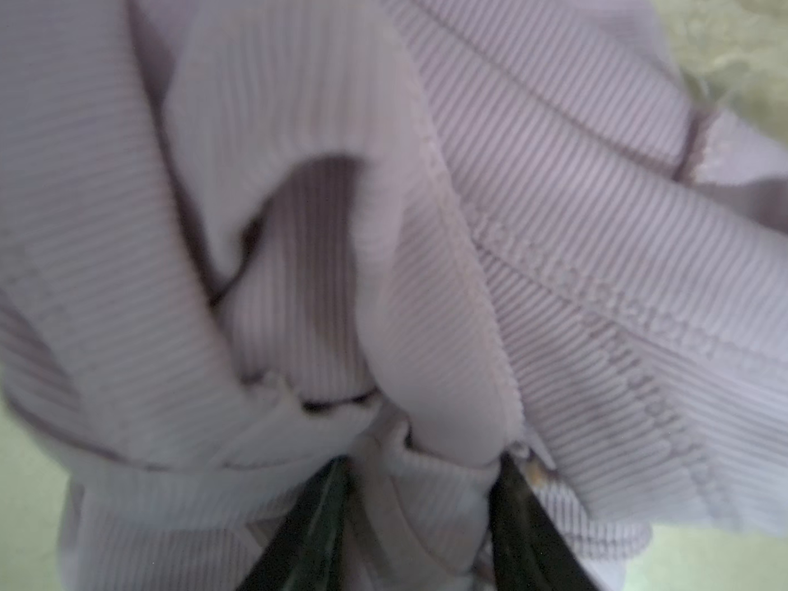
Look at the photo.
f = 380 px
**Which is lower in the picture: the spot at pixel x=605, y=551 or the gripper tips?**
The spot at pixel x=605, y=551

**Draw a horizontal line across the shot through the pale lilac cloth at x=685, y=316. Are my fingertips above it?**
No

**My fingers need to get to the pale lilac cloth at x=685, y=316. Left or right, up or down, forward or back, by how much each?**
Right: 46 millimetres / up: 52 millimetres / back: 9 millimetres

